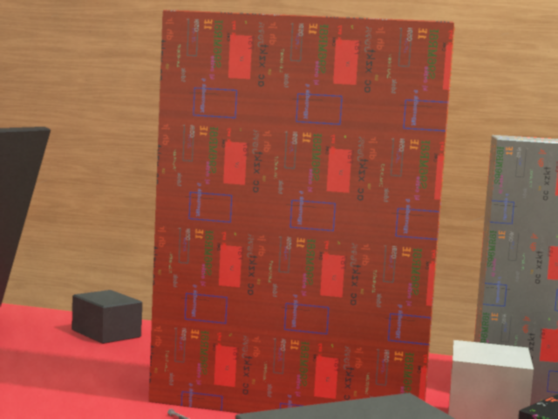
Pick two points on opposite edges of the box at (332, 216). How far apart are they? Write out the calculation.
Physical span ~ 20.1 cm
Endpoints: (155, 209), (439, 221)
Span in pixels = sqrt((439 - 155)**2 + (221 - 209)**2) = 284 px
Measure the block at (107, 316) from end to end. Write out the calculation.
Physical span ~ 6.7 cm
Endpoints: (71, 316), (141, 316)
Span in pixels = 141 - 71 = 70 px
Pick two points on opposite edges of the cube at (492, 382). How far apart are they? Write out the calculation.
Physical span ~ 5.4 cm
Endpoints: (451, 379), (531, 385)
Span in pixels = sqrt((531 - 451)**2 + (385 - 379)**2) = 80 px
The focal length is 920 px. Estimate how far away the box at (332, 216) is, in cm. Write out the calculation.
Depth = focal length * physical span / span in pixels = 920 * 20.1 / 284 = 65.1 cm
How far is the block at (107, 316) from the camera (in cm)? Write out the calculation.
Depth = focal length * physical span / span in pixels = 920 * 6.7 / 70 = 88.1 cm
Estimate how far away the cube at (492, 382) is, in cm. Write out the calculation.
Depth = focal length * physical span / span in pixels = 920 * 5.4 / 80 = 62.1 cm
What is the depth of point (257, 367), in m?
0.66
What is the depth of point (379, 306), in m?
0.64
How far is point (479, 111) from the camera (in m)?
1.04
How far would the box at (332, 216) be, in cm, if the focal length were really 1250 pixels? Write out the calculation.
Depth = focal length * physical span / span in pixels = 1250 * 20.1 / 284 = 88.5 cm
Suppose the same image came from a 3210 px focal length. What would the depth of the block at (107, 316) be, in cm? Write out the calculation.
Depth = focal length * physical span / span in pixels = 3210 * 6.7 / 70 = 307.2 cm
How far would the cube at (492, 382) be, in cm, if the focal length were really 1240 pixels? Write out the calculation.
Depth = focal length * physical span / span in pixels = 1240 * 5.4 / 80 = 83.7 cm
